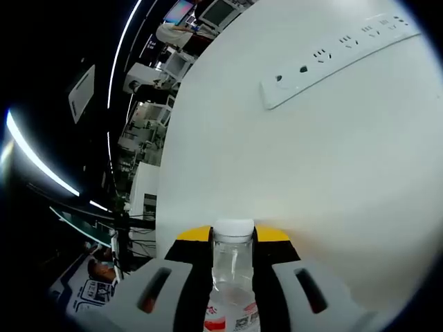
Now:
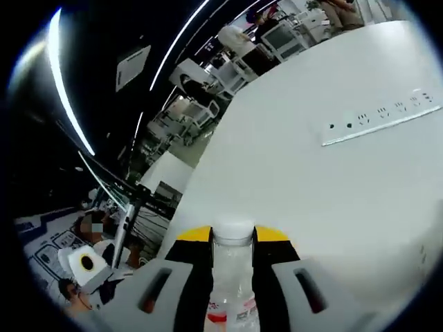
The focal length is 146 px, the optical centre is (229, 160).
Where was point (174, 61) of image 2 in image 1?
[123, 70]
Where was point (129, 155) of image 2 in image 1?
[112, 178]
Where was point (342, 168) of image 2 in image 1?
[309, 132]
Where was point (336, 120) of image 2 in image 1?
[284, 69]
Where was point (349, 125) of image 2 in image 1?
[303, 69]
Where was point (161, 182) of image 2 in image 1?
[146, 195]
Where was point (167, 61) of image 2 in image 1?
[116, 73]
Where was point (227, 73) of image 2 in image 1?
[174, 64]
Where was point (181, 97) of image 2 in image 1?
[140, 103]
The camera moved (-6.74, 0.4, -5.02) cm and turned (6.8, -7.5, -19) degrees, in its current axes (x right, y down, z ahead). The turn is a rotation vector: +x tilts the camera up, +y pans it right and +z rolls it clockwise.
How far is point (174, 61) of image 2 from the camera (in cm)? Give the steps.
In image 1: (123, 70)
Lens distortion: too large to triangulate
Depth by eye ~ 422.9 cm
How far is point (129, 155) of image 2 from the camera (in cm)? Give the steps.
In image 1: (112, 178)
Lens distortion: too large to triangulate
Depth by eye ~ 445.7 cm
